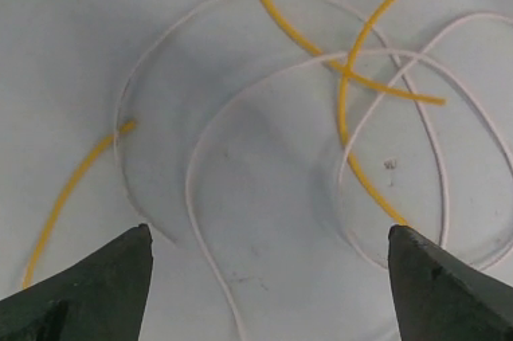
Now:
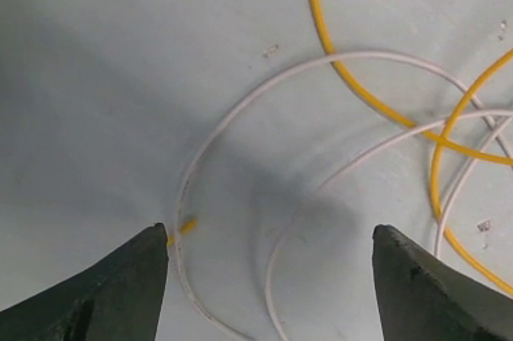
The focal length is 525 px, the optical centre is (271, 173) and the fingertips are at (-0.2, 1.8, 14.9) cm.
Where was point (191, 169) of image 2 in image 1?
[131, 75]
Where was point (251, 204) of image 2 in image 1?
[182, 114]
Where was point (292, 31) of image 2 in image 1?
out of view
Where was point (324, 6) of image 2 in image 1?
out of view
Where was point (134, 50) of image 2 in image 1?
out of view
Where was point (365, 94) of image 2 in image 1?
[284, 23]
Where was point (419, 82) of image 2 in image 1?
[333, 18]
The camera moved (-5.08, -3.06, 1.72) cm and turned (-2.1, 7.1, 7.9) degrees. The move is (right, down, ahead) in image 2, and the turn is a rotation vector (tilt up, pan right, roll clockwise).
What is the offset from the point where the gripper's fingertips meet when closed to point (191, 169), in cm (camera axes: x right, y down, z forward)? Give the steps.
Match in image 1: (131, 75)
Lens distortion: small
Corrected for the turn = (131, 75) rotated by (2.1, -7.1, -7.9) degrees = (43, 76)
Parallax in x = 43 - 191 = -148 px
Pixels from centre = 43 - 271 = -228 px
Depth = (focal length · move right - pixels from centre · move ahead) / parallax = (525 · (-5.08) - (-228) · 1.72) / (-148) = (-2667 - (-392.16)) / (-148) = -2274.84 / (-148) = 15.4 cm
Right of the camera = (x - centre x) · depth / focal length = (191 - 271) · 15.4 / 525 = -2.3 cm
Down from the camera = (y - centre y) · depth / focal length = (169 - 173) · 15.4 / 525 = -0.1 cm
Offset = (right, down, depth) - fingertips = (-2.3, -0.1, 15.4) - (-0.2, 1.8, 14.9) = (-2.1, -1.9, 0.5) cm
Between the fingers? no
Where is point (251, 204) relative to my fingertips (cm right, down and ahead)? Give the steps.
Match in image 1: (182, 114)
Lens distortion: small
Corrected for the turn = (182, 114) rotated by (2.1, -7.1, -7.9) degrees = (104, 110)
Parallax in x = 104 - 251 = -147 px
Pixels from centre = 104 - 271 = -167 px
Depth = (focal length · move right - pixels from centre · move ahead) / parallax = (525 · (-5.08) - (-167) · 1.72) / (-147) = (-2667 - (-287.24)) / (-147) = -2379.76 / (-147) = 16.2 cm
Right of the camera = (x - centre x) · depth / focal length = (251 - 271) · 16.2 / 525 = -0.6 cm
Down from the camera = (y - centre y) · depth / focal length = (204 - 173) · 16.2 / 525 = 1.0 cm
Offset = (right, down, depth) - fingertips = (-0.6, 1.0, 16.2) - (-0.2, 1.8, 14.9) = (-0.4, -0.8, 1.3) cm
Between the fingers? maybe
